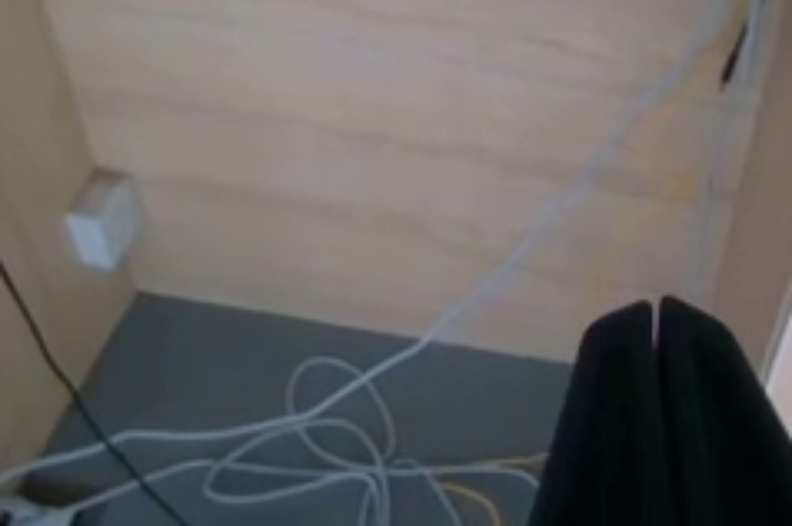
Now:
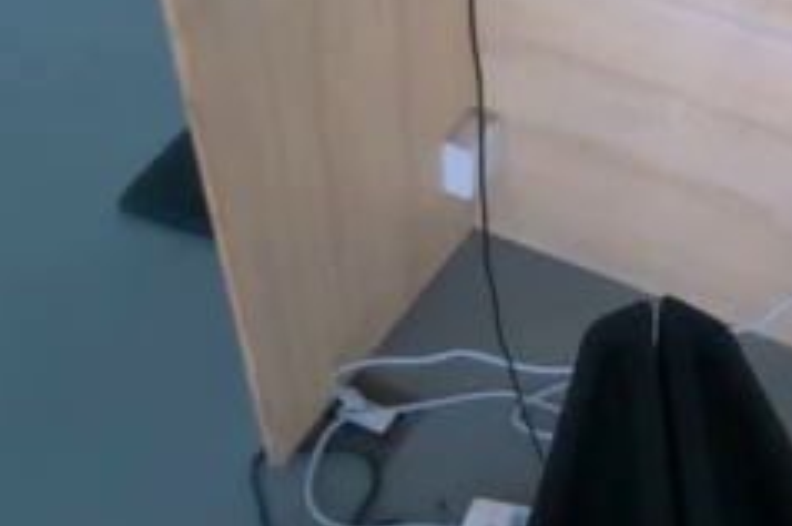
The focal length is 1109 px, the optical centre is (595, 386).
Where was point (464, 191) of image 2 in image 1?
[103, 260]
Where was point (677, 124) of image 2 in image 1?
[309, 152]
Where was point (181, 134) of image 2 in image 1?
out of view
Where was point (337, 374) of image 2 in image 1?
out of view
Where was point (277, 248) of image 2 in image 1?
out of view
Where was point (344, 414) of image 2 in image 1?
out of view
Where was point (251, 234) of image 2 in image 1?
out of view
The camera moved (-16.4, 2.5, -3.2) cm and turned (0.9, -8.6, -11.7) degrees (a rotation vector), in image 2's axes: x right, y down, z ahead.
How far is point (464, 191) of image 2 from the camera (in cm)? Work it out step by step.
Match in image 1: (103, 260)
Lens distortion: small
With the camera's turn undone = (103, 260) rotated by (-0.9, 8.6, 11.7) degrees = (322, 208)
Parallax in x = 322 - 464 = -142 px
Pixels from centre = 322 - 595 = -273 px
Depth = (focal length × move right - pixels from centre × move ahead) / parallax = (1109 × (-16.4) - (-273) × (-3.2)) / (-142) = (-18187.6 - 873.6) / (-142) = -19061.2 / (-142) = 134.2 cm
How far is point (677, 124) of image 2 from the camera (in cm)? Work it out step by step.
Match in image 1: (309, 152)
Lens distortion: small
With the camera's turn undone = (309, 152) rotated by (-0.9, 8.6, 11.7) degrees = (530, 140)
Parallax in x = 530 - 677 = -147 px
Pixels from centre = 530 - 595 = -65 px
Depth = (focal length × move right - pixels from centre × move ahead) / parallax = (1109 × (-16.4) - (-65) × (-3.2)) / (-147) = (-18187.6 - 208) / (-147) = -18395.6 / (-147) = 125.1 cm
